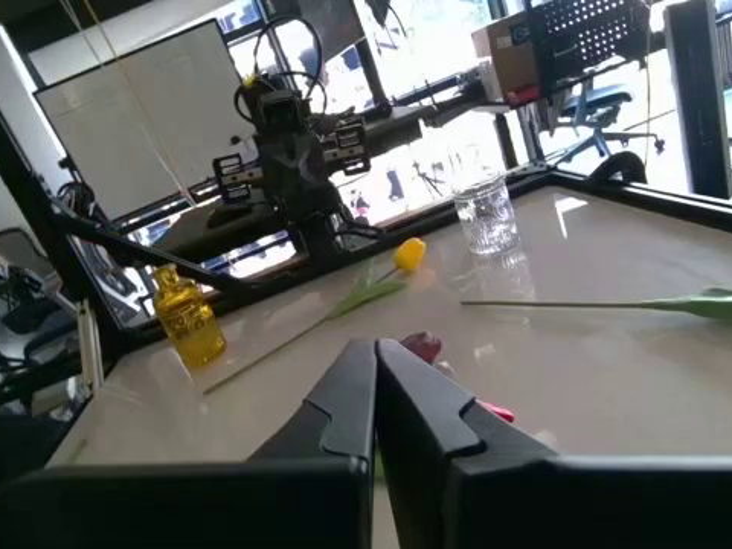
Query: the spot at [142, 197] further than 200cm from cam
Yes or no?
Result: yes
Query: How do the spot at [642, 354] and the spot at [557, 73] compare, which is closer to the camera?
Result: the spot at [642, 354]
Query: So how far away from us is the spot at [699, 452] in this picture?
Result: 27cm
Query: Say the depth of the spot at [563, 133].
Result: 356cm
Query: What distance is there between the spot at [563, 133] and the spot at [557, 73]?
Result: 144cm
